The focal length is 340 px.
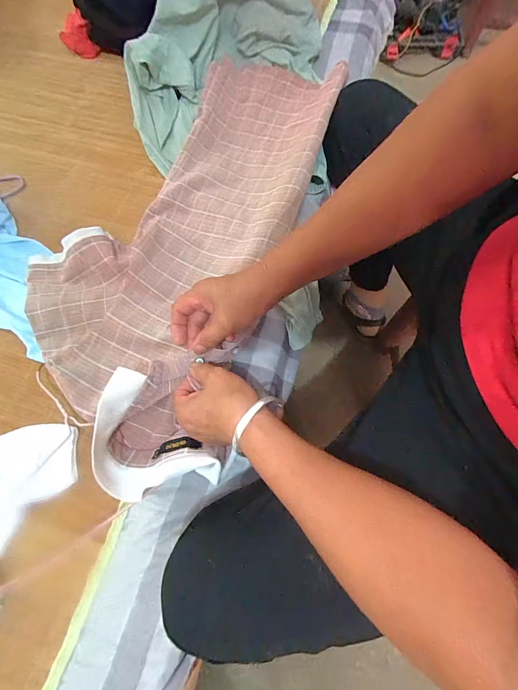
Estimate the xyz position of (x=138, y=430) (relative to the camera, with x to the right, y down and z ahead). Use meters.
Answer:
(-0.146, 0.105, 0.408)

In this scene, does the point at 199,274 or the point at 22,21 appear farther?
the point at 22,21

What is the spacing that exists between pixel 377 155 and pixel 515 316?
0.18 metres

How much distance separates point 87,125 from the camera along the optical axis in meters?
0.59

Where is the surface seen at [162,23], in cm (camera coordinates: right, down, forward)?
(-15.4, -51.0, 53.2)

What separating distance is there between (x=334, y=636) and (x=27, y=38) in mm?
1063

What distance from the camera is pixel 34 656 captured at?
342 millimetres

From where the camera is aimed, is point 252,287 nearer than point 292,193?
Yes

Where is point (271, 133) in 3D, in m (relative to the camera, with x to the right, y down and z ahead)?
(0.020, -0.351, 0.556)

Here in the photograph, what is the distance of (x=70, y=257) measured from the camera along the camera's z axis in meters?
0.45

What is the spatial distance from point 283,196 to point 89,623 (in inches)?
21.91

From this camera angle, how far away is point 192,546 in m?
0.32

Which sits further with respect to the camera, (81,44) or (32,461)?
(81,44)

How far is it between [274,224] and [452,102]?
23.8cm

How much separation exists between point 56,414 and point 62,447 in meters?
0.05

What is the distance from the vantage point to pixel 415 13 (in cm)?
134.4

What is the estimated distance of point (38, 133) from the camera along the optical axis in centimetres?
59.4

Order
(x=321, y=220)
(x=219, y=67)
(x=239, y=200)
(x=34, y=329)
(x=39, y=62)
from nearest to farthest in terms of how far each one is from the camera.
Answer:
(x=321, y=220) < (x=34, y=329) < (x=239, y=200) < (x=219, y=67) < (x=39, y=62)

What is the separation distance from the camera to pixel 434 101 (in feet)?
0.87

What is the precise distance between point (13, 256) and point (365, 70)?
74.4cm

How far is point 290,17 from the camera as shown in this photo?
22.25 inches

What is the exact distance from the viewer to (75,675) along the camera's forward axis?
1.088ft

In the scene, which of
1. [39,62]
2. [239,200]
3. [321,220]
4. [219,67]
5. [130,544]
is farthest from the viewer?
[39,62]
